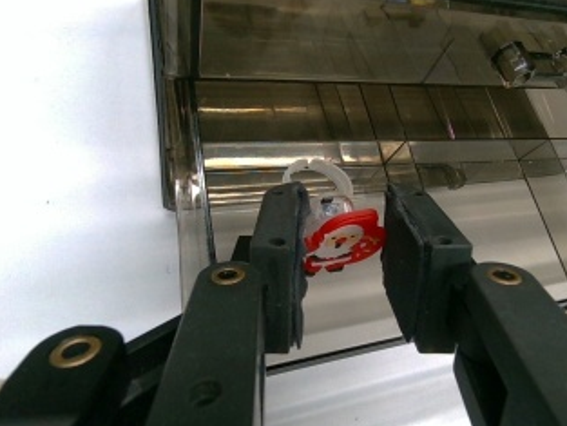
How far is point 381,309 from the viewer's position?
16.3 cm

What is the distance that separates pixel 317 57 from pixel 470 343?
0.079 m

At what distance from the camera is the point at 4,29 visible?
7.44 inches

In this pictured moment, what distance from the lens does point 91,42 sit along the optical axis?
0.197 metres

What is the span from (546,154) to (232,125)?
14.4 cm

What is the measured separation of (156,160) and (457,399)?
0.523ft

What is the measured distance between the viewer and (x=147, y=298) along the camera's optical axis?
0.147 meters

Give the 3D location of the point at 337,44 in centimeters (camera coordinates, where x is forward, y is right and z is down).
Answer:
(10.2, 1.4, -4.4)

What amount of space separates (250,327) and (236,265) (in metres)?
0.018

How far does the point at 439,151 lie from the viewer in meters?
0.148

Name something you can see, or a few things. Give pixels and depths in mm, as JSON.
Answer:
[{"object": "small red-and-white Santa charm", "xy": [343, 243], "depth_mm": 99}, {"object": "metal knob", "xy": [538, 60], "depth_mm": 120}]

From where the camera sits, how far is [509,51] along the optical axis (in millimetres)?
115

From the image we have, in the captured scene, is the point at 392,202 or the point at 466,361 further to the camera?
the point at 392,202

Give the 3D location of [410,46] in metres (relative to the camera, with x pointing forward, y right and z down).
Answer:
(0.107, 0.036, -0.047)

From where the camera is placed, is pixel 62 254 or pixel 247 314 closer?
pixel 247 314

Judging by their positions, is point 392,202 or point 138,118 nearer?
point 392,202

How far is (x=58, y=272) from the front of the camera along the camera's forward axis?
0.145 meters

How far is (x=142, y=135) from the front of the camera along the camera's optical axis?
17.9 cm
